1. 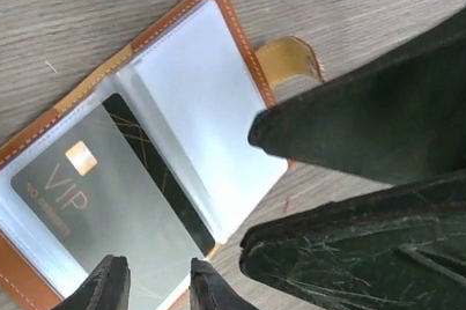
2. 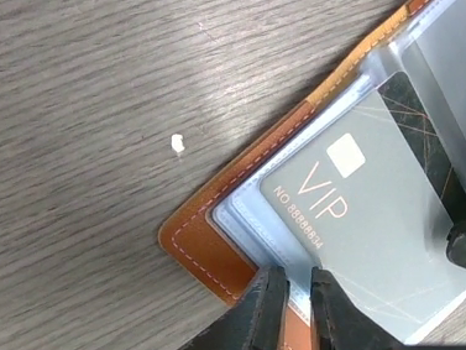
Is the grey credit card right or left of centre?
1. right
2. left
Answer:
1
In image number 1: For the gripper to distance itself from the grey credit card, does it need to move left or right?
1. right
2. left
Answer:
1
